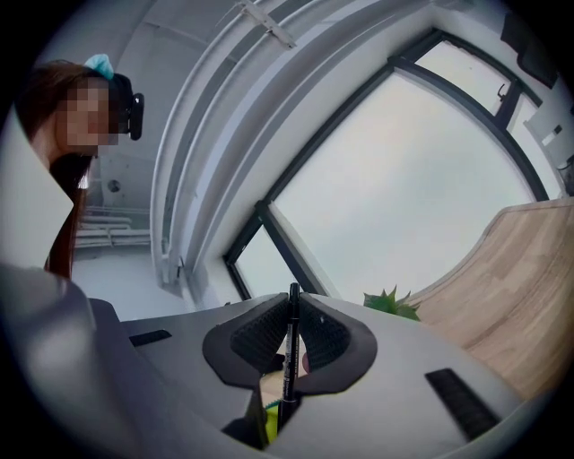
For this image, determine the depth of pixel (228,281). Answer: 55.0 inches
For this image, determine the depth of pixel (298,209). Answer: 41.5 inches
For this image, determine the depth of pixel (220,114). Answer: 23.5 inches
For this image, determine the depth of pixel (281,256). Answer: 44.3 inches
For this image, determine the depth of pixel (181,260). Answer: 60.4 inches
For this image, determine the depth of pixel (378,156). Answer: 28.1 inches
